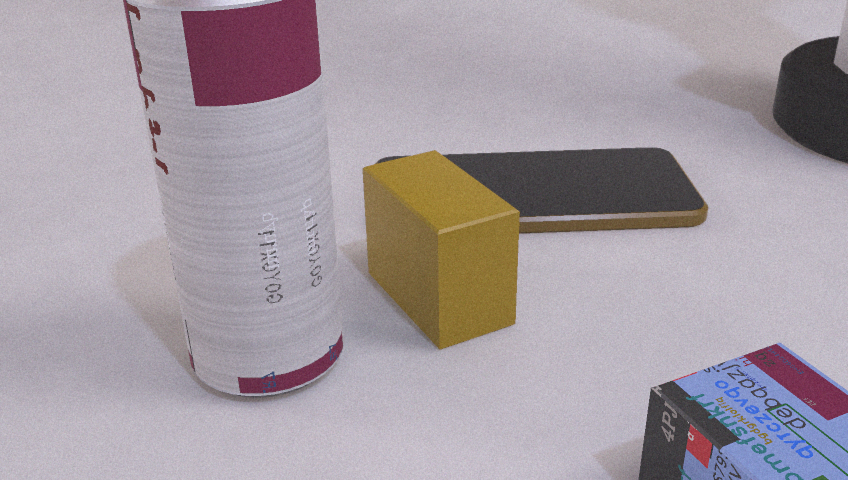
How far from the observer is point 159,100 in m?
0.243

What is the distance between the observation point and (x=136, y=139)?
485 millimetres

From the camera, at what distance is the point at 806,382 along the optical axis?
233 millimetres

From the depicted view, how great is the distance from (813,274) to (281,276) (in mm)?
214

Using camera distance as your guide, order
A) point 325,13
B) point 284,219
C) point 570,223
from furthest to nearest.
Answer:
point 325,13, point 570,223, point 284,219

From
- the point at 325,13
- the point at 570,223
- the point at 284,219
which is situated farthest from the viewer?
the point at 325,13

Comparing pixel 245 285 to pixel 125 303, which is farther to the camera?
pixel 125 303

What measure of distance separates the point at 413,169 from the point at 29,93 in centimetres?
33.3

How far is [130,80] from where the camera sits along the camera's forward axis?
1.869ft

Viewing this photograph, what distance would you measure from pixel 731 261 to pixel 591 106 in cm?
17.7

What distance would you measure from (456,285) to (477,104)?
238mm

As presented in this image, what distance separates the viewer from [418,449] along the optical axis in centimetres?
27.1

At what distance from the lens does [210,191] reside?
25.2cm

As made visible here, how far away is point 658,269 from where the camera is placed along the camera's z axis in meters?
0.358

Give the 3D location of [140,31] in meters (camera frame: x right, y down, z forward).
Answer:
(-0.075, -0.055, 0.236)

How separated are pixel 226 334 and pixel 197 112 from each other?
0.074 m

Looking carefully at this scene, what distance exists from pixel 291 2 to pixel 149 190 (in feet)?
0.723

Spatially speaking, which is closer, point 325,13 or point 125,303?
point 125,303

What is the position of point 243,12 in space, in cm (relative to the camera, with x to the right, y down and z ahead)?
(-4.6, -5.8, 22.9)

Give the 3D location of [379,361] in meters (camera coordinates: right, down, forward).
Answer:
(-0.015, 0.042, 0.309)

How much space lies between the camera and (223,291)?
0.269 meters

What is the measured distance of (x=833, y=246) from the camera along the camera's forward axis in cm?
37.1
